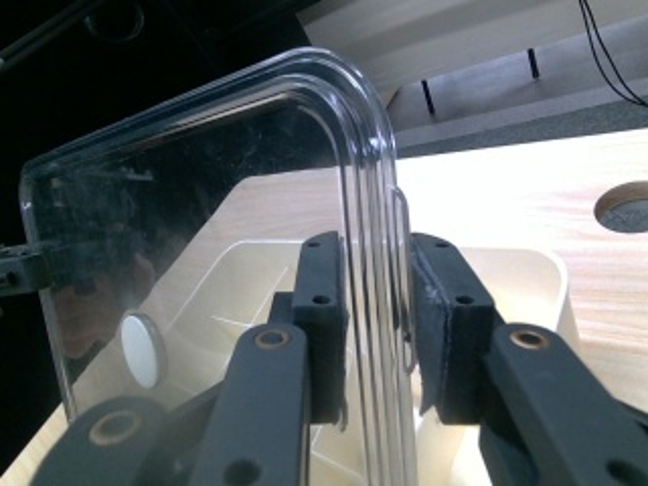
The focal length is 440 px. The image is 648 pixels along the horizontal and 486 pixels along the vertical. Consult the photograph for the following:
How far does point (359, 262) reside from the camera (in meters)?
0.106

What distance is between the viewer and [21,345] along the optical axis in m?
1.171

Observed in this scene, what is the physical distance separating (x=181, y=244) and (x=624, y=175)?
1.015ft

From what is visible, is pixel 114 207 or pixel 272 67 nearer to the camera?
pixel 272 67

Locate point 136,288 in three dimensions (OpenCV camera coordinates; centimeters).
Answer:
(-10.9, 2.7, 26.0)

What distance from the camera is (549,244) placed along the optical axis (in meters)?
0.311

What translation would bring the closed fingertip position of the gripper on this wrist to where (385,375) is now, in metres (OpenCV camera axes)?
(0.003, 0.025, -0.007)

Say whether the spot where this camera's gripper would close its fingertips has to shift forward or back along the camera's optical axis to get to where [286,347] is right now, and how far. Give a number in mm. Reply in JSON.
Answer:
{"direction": "back", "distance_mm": 43}

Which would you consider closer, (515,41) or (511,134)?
(515,41)

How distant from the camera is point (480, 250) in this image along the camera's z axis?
244 mm

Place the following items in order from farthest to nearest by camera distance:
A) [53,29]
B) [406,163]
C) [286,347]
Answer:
[53,29], [406,163], [286,347]

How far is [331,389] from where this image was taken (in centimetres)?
8.2

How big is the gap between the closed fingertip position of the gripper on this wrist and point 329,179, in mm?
61

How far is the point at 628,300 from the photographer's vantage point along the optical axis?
0.832 feet

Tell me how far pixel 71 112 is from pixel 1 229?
0.371 metres

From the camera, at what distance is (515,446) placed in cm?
6.8

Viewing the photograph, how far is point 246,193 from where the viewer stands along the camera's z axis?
19.3 centimetres

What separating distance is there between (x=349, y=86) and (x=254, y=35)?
1374mm

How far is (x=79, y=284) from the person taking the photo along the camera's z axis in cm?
29.2

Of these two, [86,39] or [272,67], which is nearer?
[272,67]

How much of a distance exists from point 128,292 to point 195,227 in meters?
0.078

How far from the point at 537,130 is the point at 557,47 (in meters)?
0.502

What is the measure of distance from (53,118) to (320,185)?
4.338 ft

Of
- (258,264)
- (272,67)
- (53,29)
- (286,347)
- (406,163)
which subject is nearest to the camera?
(286,347)

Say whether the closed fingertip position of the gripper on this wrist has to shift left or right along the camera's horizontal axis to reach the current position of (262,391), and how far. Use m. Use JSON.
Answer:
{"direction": "left", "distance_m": 0.020}

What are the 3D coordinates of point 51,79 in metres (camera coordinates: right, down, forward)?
(-0.746, -0.447, 1.217)

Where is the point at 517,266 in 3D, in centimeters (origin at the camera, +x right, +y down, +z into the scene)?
(10.5, 1.3, 23.5)
